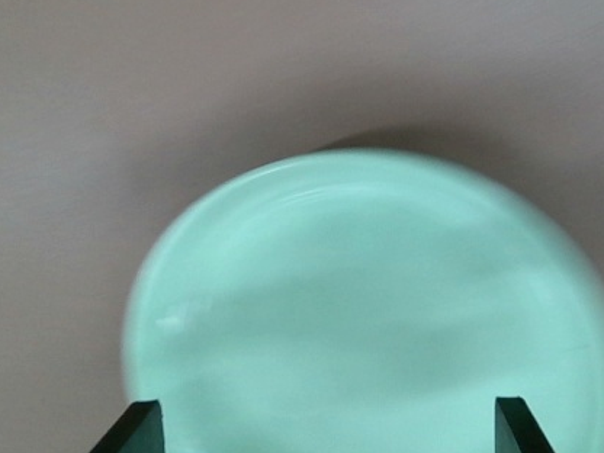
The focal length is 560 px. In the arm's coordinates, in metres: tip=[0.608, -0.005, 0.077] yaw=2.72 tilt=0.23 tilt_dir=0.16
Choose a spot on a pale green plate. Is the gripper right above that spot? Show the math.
Pale green plate: pixel (336, 317)
Spot straight below the gripper: (374, 300)
Offset right in the image ≈ -0.017 m
Offset up in the image ≈ -0.009 m
Image right, in the arm's axes = (cos(yaw), sin(yaw)) = (cos(2.72), sin(2.72)) = (-0.912, 0.409)
Image up, in the arm's axes = (-sin(yaw), cos(yaw)) = (-0.409, -0.912)
Move = offset right * image right + offset up * image up = -0.017 * (-0.912, 0.409) + (-0.009) * (-0.409, -0.912) = (0.019, 0.001) m
New position = tip + move = (0.608, -0.005) + (0.019, 0.001) = (0.627, -0.004) m
Length of the move = sqrt(0.019^2 + 0.001^2) = 0.019 m
Lined up (within 0.02 m)? 0.019 < 0.02, so yes
